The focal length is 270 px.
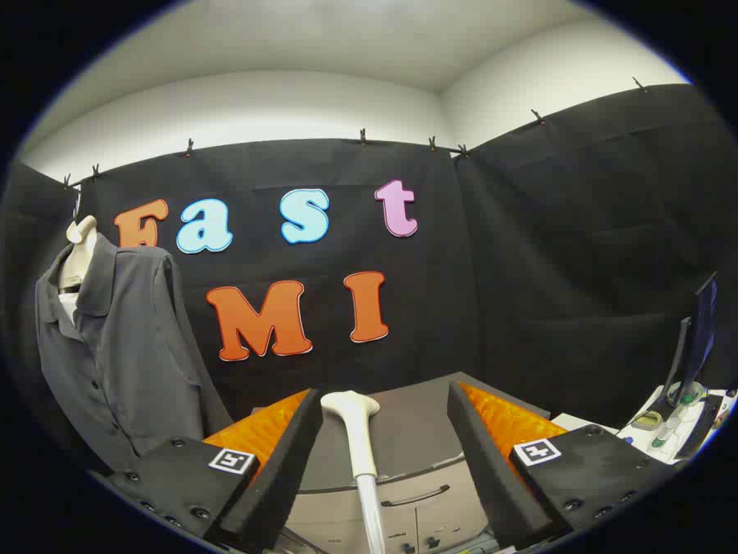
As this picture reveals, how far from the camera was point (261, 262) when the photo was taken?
3.296ft

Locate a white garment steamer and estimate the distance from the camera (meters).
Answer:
(359, 436), 0.380 meters

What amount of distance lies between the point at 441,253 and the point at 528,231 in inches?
17.62

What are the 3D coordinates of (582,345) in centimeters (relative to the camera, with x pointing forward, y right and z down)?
(78.9, 84.3, 30.9)

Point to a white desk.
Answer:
[676,440]

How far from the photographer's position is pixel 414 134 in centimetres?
180.4

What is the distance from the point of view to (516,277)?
1120 mm

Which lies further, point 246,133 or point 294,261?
point 246,133

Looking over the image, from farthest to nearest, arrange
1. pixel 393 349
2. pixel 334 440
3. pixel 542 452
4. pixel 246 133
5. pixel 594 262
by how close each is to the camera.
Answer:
1. pixel 246 133
2. pixel 393 349
3. pixel 594 262
4. pixel 334 440
5. pixel 542 452

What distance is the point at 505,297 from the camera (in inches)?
46.49

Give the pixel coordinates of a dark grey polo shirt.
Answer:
(114,346)

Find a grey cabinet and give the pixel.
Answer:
[418, 484]

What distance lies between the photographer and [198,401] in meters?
0.321

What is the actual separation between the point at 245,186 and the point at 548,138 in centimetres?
136.5

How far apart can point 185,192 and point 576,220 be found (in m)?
1.630

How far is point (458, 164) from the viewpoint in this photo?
1.420 metres

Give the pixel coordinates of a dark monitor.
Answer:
[698,337]

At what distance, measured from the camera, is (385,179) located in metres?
1.251

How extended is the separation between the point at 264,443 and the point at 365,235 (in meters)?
1.133

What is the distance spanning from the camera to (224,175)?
3.238 feet

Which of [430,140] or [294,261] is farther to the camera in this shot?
[430,140]

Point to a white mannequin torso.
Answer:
(79, 246)

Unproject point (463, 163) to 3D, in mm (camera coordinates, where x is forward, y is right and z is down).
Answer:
(1386, 547, -772)
